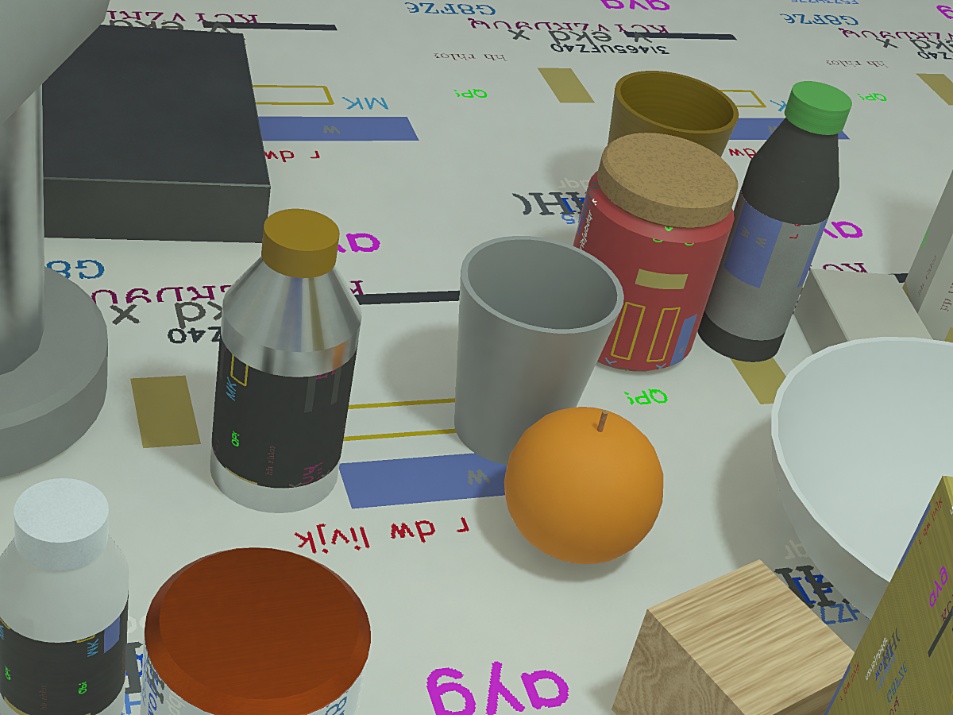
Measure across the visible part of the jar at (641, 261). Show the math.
Real size: about 12.1 cm
Endpoints: (607, 364), (682, 138)
Size in the image = sqrt((682 - 607)^2 + (364 - 138)^2) = 238 px
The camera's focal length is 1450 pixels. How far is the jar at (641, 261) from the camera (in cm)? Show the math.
Depth = focal length * real size / size in the image = 1450 * 12.1 / 238 = 73.7 cm
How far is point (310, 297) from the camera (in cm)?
57.7
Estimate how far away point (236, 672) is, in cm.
40.8
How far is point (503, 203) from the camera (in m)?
0.866
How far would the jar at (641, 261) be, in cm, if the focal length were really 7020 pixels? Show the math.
Depth = focal length * real size / size in the image = 7020 * 12.1 / 238 = 356.9 cm
